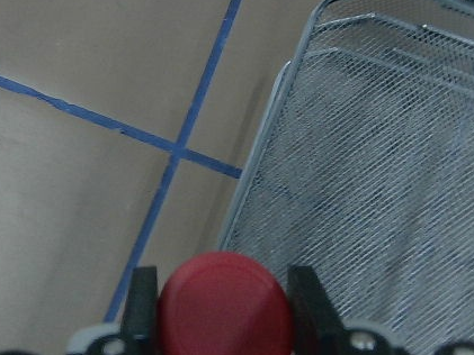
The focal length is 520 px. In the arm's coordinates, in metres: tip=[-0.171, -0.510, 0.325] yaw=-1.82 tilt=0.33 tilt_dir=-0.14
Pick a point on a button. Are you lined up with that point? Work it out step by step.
Button: pixel (223, 321)
Where the gripper would land: (222, 298)
Error right in the picture ≈ 0.000 m
Error up in the picture ≈ -0.002 m
Picture right, in the arm's axes = (cos(yaw), sin(yaw)) = (cos(-1.82), sin(-1.82)) = (-0.247, -0.969)
Picture up, in the arm's axes = (-sin(yaw), cos(yaw)) = (0.969, -0.247)
Move = error right × picture right + error up × picture up = 0.000 × (-0.247, -0.969) + (-0.002) × (0.969, -0.247) = (-0.002, 0.000) m
Target = tip + move = (-0.171, -0.510) + (-0.002, 0.000) = (-0.173, -0.510) m
Distance to move = √((-0.002)² + 0.000²) = 0.002 m
Lined up (within 0.02 m)? 0.002 < 0.02, so yes
